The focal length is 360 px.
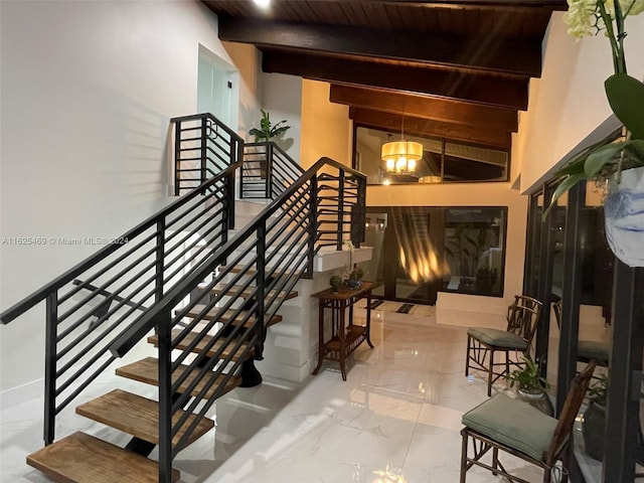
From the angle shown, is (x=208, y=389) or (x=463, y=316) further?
(x=463, y=316)

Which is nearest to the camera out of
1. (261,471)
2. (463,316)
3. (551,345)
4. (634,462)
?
(634,462)

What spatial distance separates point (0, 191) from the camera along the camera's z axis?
2.74 m

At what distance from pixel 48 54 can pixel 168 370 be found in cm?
298

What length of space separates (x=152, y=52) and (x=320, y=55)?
247 centimetres

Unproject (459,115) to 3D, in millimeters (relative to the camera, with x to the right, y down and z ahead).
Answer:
(2196, -2019, 5695)

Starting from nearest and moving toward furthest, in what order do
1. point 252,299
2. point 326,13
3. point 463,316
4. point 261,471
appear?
point 261,471 < point 252,299 < point 326,13 < point 463,316

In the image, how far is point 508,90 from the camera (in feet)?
14.0

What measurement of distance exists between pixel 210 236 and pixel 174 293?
7.67 feet

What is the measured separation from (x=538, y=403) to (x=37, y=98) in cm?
482

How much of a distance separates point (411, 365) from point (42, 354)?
11.6ft

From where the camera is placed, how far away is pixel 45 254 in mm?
3055

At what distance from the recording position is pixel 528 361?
293 cm

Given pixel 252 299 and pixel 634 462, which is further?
pixel 252 299

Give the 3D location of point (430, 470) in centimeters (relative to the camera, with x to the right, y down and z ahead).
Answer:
(66, 140, 219)

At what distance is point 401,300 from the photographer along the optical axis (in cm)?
748

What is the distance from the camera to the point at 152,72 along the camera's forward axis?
13.5 ft

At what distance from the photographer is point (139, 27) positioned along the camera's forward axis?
12.9 feet

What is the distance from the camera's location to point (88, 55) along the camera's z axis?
3346 millimetres

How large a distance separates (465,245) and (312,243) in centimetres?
460

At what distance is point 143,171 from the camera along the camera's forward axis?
4016 millimetres

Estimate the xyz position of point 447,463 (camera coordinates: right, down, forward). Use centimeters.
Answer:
(79, 141, 226)

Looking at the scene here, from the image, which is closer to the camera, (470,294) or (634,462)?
(634,462)
